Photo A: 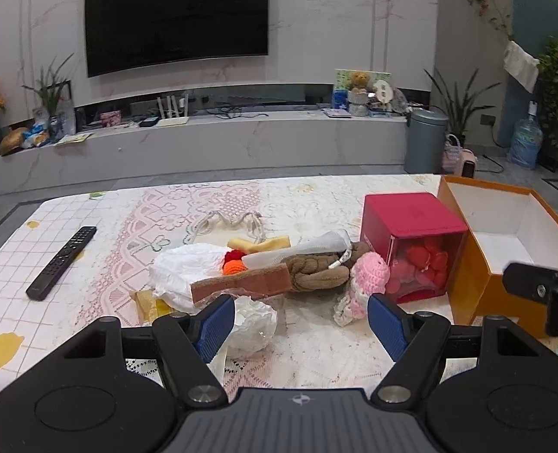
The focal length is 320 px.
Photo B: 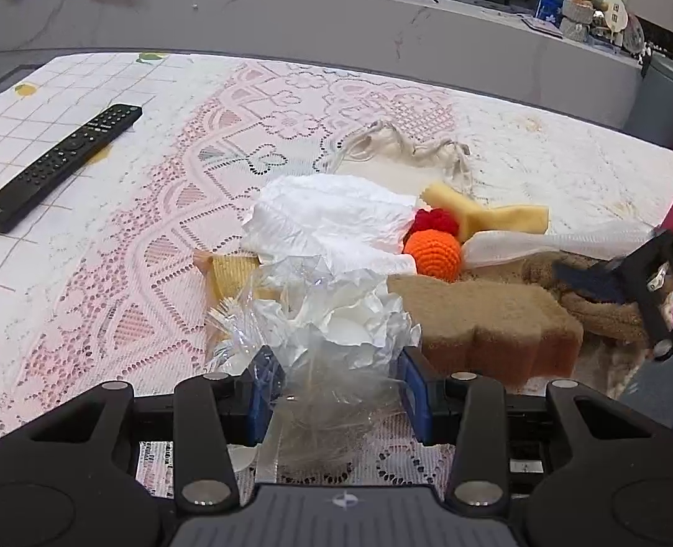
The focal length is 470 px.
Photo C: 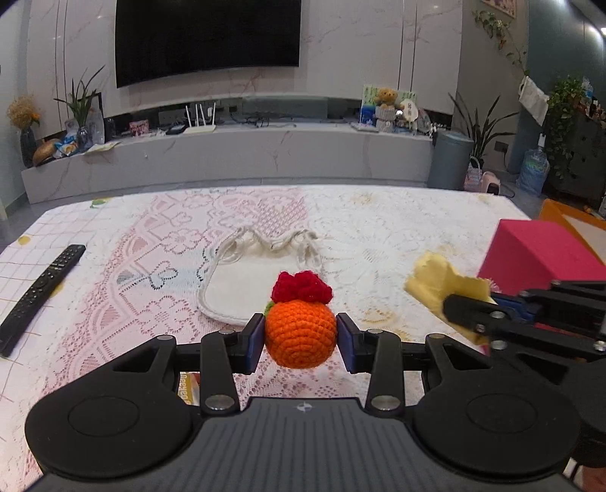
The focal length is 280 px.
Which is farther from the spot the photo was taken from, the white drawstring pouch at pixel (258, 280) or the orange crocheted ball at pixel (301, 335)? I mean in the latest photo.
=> the white drawstring pouch
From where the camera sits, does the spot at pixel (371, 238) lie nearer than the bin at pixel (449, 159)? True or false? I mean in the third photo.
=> true
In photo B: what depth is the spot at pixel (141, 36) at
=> 62.5 in
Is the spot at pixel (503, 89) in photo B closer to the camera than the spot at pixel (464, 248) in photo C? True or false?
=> false
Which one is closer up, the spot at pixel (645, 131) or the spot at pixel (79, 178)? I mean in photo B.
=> the spot at pixel (79, 178)
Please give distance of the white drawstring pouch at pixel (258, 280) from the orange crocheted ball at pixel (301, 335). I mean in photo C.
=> 7.7 in
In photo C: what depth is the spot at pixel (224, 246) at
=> 13.2 in
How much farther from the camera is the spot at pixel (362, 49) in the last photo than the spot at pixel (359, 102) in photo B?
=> 33.1 in
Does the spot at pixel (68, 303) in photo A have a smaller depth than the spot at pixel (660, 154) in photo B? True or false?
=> true
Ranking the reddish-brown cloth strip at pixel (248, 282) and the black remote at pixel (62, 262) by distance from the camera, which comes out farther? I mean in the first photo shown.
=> the black remote
